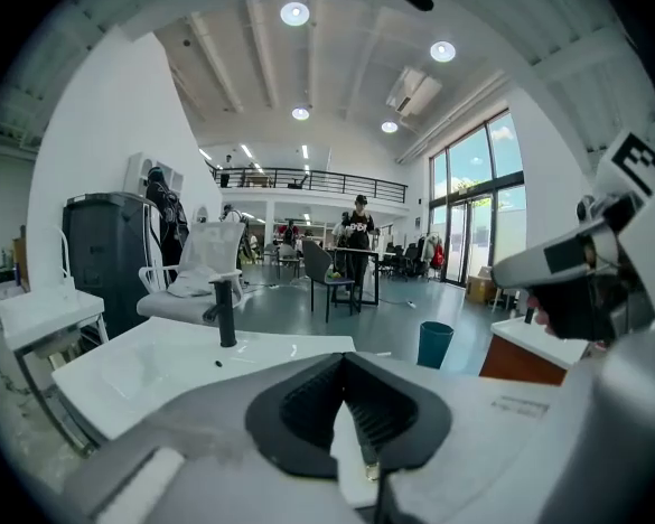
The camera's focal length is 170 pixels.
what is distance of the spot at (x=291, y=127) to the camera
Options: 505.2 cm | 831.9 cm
505.2 cm
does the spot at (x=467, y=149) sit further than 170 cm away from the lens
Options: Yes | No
Yes
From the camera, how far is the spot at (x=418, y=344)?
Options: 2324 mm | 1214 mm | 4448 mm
1214 mm
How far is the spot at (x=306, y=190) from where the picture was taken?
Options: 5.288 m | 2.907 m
5.288 m
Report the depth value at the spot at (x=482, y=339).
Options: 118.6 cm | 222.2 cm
118.6 cm
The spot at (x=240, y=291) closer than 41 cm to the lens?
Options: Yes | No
No
